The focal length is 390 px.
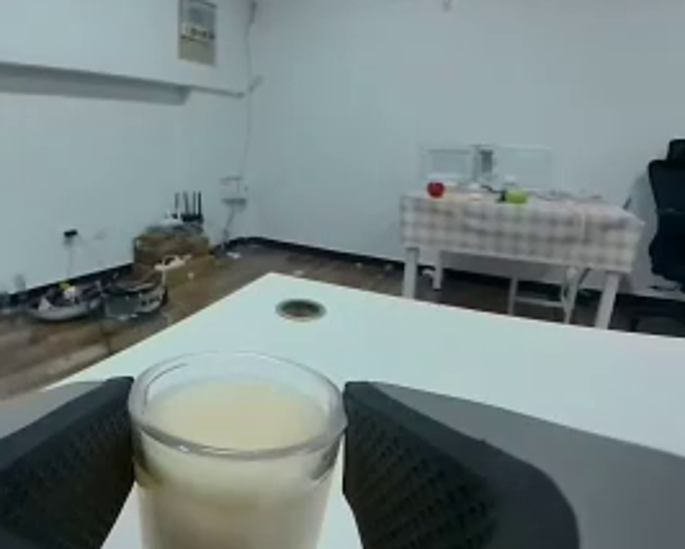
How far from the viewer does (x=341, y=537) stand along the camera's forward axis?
0.765 ft

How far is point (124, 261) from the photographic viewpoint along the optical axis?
245.1cm

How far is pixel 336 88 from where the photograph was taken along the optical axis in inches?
113.44

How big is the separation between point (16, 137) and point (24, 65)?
41.8cm

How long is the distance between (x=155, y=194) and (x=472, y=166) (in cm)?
216.9

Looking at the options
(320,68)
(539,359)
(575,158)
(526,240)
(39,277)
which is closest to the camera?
(539,359)

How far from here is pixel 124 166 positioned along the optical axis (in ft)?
7.409

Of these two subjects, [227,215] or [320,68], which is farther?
[227,215]

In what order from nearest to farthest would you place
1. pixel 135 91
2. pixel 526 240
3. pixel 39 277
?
pixel 526 240
pixel 39 277
pixel 135 91

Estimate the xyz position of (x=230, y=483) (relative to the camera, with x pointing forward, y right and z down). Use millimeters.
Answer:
(81, -22, 47)

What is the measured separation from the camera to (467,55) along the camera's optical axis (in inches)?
97.31

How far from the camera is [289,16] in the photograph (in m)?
2.804

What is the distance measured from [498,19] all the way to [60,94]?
9.604ft

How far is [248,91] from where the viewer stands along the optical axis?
3164mm

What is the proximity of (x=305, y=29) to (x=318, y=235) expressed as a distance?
176.7 centimetres

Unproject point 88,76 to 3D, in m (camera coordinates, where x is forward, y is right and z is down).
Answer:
(1.828, -1.537, -1.200)

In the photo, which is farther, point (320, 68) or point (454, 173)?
point (320, 68)

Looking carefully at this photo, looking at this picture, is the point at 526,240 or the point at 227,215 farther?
the point at 227,215

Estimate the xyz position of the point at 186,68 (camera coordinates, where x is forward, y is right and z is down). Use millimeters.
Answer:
(2452, -1123, -1534)

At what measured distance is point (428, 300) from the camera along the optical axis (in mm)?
2589

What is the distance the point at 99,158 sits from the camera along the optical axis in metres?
2.063

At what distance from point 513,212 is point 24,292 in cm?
259.1

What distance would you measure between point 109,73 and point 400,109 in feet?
6.841
